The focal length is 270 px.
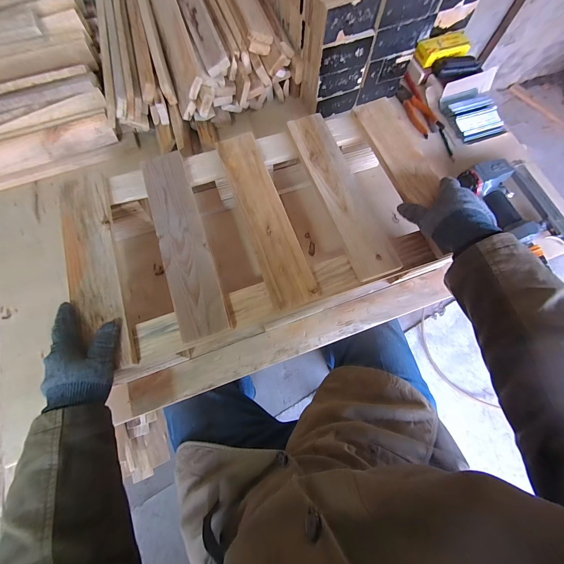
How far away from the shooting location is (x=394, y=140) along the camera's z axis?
0.524 m

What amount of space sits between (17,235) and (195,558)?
2.403 feet

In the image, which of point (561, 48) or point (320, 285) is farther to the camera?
point (561, 48)

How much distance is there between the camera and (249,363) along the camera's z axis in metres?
0.498

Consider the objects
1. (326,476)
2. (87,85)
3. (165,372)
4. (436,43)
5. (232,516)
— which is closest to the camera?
(326,476)

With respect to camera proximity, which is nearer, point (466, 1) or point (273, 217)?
point (273, 217)

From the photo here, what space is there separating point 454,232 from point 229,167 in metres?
0.392

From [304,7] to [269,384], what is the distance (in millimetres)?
1103

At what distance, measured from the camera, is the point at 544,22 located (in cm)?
116.9

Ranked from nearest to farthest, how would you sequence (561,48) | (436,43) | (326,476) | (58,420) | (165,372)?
(326,476)
(58,420)
(165,372)
(436,43)
(561,48)

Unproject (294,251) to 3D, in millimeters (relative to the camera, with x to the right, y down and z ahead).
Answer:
(21, -50, 447)

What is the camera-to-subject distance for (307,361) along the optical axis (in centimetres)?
109.9

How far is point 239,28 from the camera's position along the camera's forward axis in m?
0.590

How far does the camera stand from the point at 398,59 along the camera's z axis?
62.8 centimetres

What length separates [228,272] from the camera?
1.909 feet

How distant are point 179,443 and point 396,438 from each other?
0.403 m

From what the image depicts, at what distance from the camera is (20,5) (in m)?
0.590

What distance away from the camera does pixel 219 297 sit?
1.364 ft

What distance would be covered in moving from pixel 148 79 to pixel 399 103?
60.9 cm

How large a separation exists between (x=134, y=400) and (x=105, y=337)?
16.5cm

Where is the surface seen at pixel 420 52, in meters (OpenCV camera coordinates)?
(0.361, -0.596, 0.705)

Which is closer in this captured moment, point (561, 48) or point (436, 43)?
point (436, 43)

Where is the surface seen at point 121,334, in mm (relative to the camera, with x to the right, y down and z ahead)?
(-232, 75, 393)
